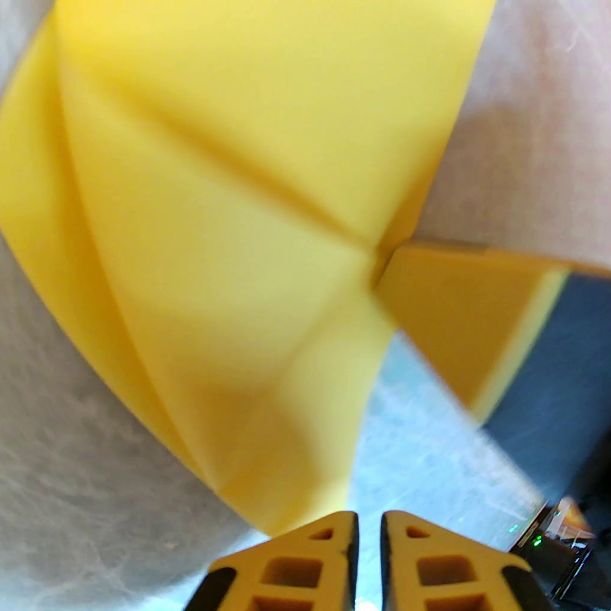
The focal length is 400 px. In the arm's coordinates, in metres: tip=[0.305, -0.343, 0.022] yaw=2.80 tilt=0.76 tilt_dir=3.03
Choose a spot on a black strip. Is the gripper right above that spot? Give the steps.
Black strip: pixel (212, 591)
Spot straight below the gripper: (306, 483)
Error right in the image ≈ -0.040 m
Error up in the image ≈ 0.011 m (measured parallel to the ground, though from here the point appears below the landing spot)
Image right, in the arm's axes = (cos(yaw), sin(yaw)) = (cos(2.80), sin(2.80)) = (-0.942, 0.335)
Image up, in the arm's axes = (-sin(yaw), cos(yaw)) = (-0.335, -0.942)
Move = error right × image right + error up × image up = -0.040 × (-0.942, 0.335) + 0.011 × (-0.335, -0.942) = (0.034, -0.024) m
Goal = tip + move = (0.305, -0.343) + (0.034, -0.024) = (0.339, -0.367) m
Distance to move = √(0.034² + (-0.024)²) = 0.042 m
Lined up (within 0.02 m)? 0.042 ≥ 0.02, so no
